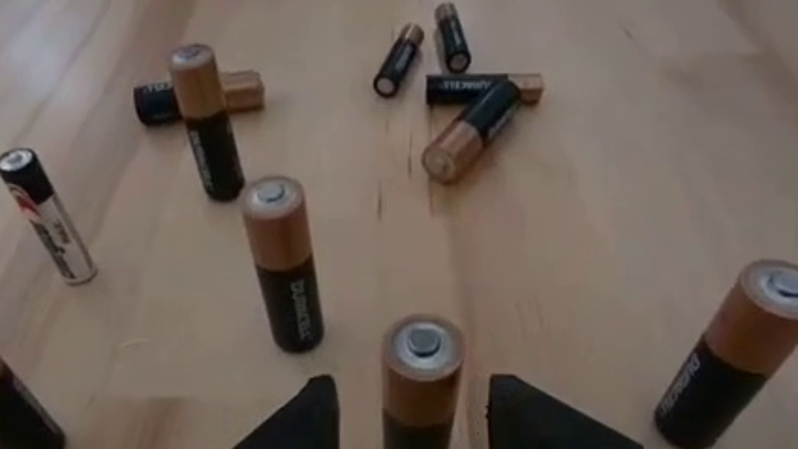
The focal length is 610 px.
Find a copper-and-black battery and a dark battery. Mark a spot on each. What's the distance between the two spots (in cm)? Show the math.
Copper-and-black battery: at (776, 305), depth: about 10.1 cm
Dark battery: at (190, 66), depth: about 16.8 cm
Gap across the image: about 13.3 cm
Depth gap = 16.8 - 10.1 = 6.7 cm
Straight-line distance = sqrt(gap across the image^2 + depth gap^2) = sqrt(13.3^2 + 6.7^2) = 14.9 cm
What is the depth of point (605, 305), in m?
0.165
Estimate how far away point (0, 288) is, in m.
0.184
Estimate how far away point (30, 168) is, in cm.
15.5
